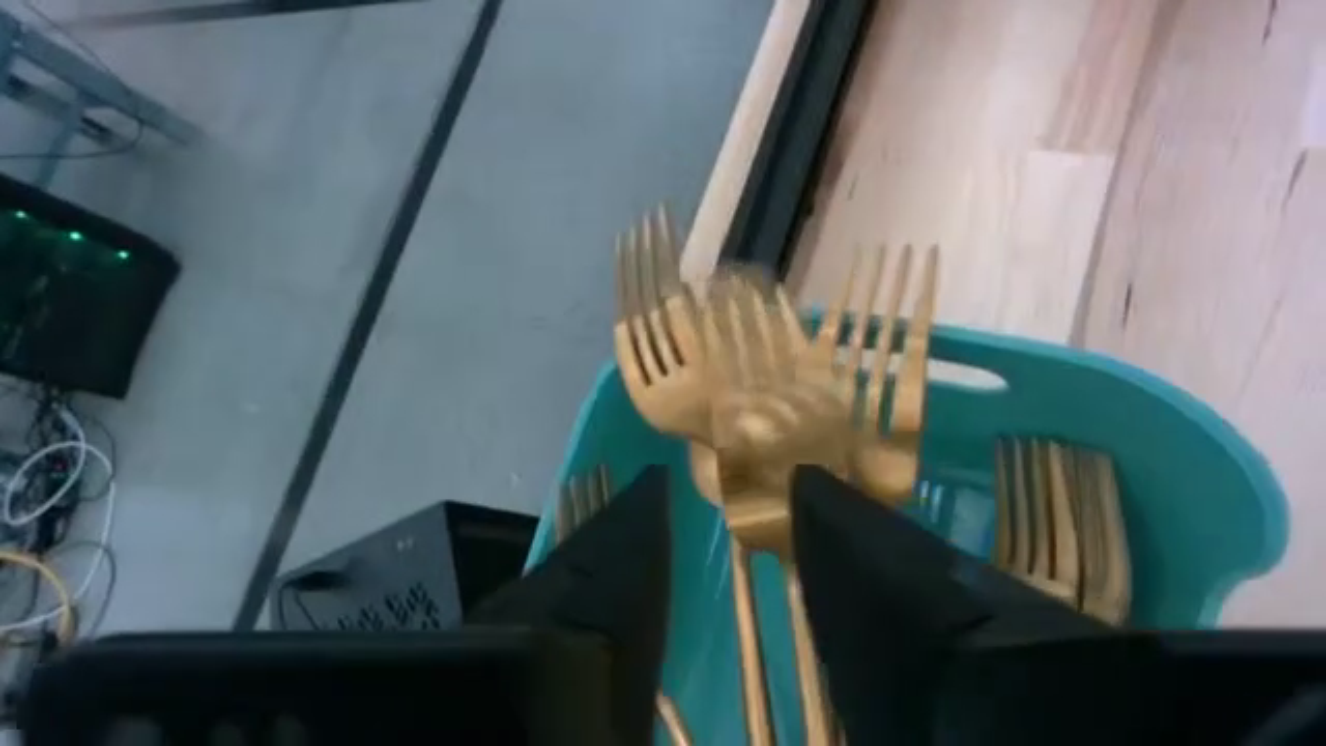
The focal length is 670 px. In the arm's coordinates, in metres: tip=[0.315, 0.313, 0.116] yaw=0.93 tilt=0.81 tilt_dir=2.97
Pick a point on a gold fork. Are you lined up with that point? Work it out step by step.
Gold fork: pixel (655, 332)
Where the gripper would land if it went straight down: (864, 558)
Offset right in the image ≈ -0.026 m
Offset up in the image ≈ 0.044 m
Image right, in the arm's axes = (cos(yaw), sin(yaw)) = (cos(0.93), sin(0.93)) = (0.598, 0.802)
Image up, in the arm's axes = (-sin(yaw), cos(yaw)) = (-0.802, 0.598)
Move = offset right × image right + offset up × image up = -0.026 × (0.598, 0.802) + 0.044 × (-0.802, 0.598) = (-0.051, 0.005) m
New position = tip + move = (0.315, 0.313) + (-0.051, 0.005) = (0.264, 0.318) m
Distance to move = √((-0.051)² + 0.005²) = 0.051 m
Lined up (within 0.02 m)? 0.051 ≥ 0.02, so no
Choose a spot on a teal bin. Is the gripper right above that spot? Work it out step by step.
Teal bin: pixel (1204, 498)
Where the gripper would land if it went straight down: (864, 558)
Offset right in the image ≈ 0.075 m
Offset up in the image ≈ 0.003 m
Image right, in the arm's axes = (cos(yaw), sin(yaw)) = (cos(0.93), sin(0.93)) = (0.598, 0.802)
Image up, in the arm's axes = (-sin(yaw), cos(yaw)) = (-0.802, 0.598)
Move = offset right × image right + offset up × image up = 0.075 × (0.598, 0.802) + 0.003 × (-0.802, 0.598) = (0.042, 0.062) m
New position = tip + move = (0.315, 0.313) + (0.042, 0.062) = (0.357, 0.375) m
Distance to move = √(0.042² + 0.062²) = 0.075 m
Lined up (within 0.02 m)? 0.075 ≥ 0.02, so no
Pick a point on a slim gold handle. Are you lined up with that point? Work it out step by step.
Slim gold handle: pixel (742, 597)
Where the gripper would land if it went straight down: (864, 558)
Offset right in the image ≈ -0.018 m
Offset up in the image ≈ -0.013 m
Image right, in the arm's axes = (cos(yaw), sin(yaw)) = (cos(0.93), sin(0.93)) = (0.598, 0.802)
Image up, in the arm's axes = (-sin(yaw), cos(yaw)) = (-0.802, 0.598)
Move = offset right × image right + offset up × image up = -0.018 × (0.598, 0.802) + (-0.013) × (-0.802, 0.598) = (0.000, -0.022) m
New position = tip + move = (0.315, 0.313) + (0.000, -0.022) = (0.315, 0.291) m
Distance to move = √(0.000² + (-0.022)²) = 0.022 m
Lined up (within 0.02 m)? 0.022 ≥ 0.02, so no
